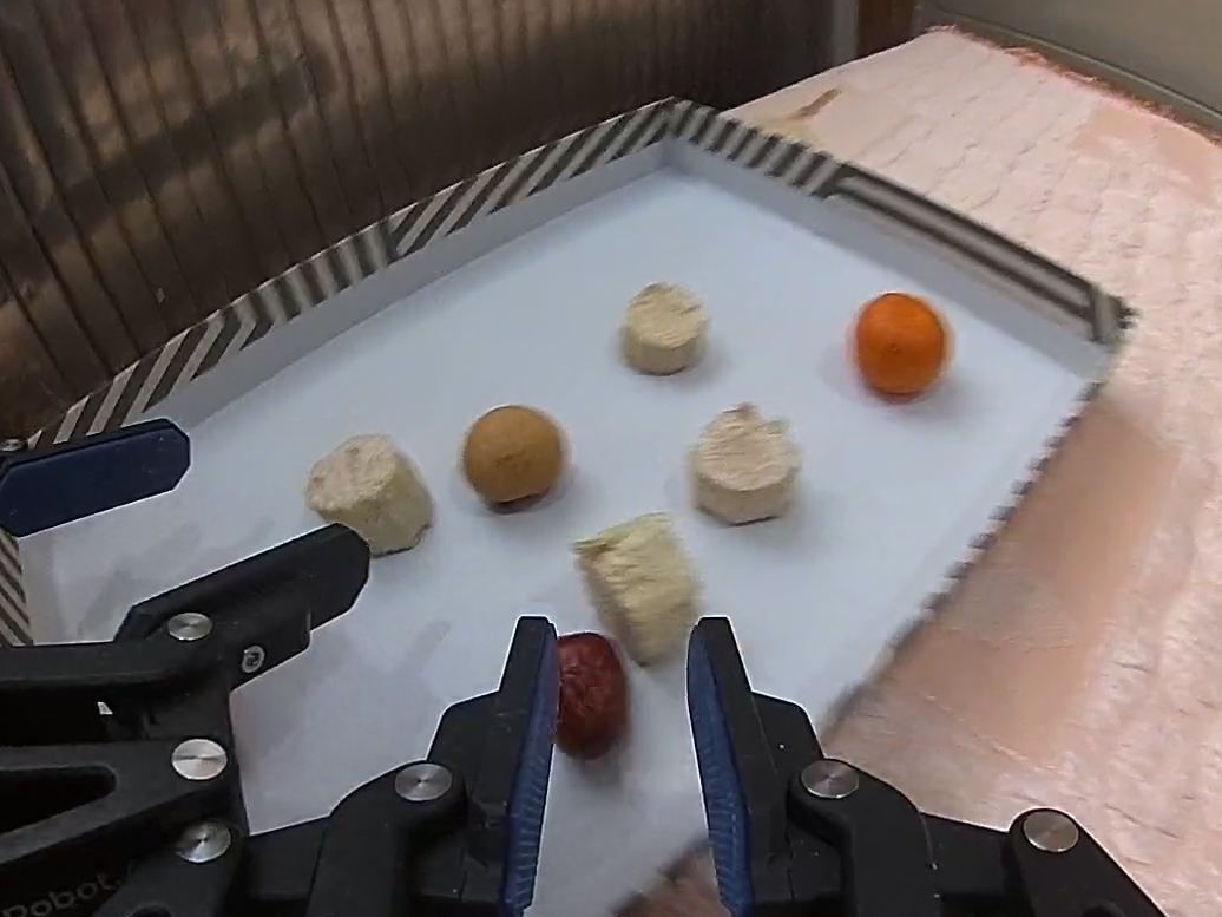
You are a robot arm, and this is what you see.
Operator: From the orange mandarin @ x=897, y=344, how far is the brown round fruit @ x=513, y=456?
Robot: 4.6 inches
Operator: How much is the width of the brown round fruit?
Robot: 1.1 inches
